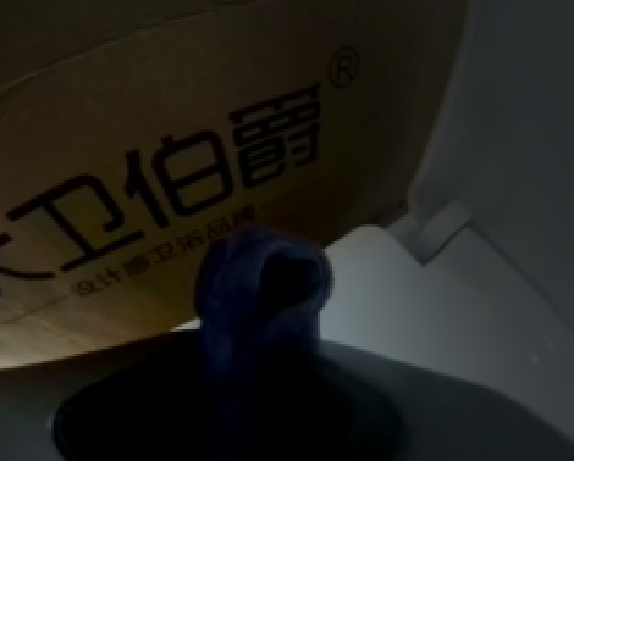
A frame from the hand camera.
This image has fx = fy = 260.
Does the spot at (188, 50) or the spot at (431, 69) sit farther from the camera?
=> The spot at (431, 69)
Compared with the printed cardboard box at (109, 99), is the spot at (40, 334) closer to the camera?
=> No
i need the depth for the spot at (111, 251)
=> 192 mm
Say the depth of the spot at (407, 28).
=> 201 mm
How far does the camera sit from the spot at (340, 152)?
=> 269 mm
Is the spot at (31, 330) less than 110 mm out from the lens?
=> No
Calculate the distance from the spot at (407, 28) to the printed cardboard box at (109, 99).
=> 260 mm
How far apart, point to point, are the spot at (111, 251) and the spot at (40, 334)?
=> 162 mm
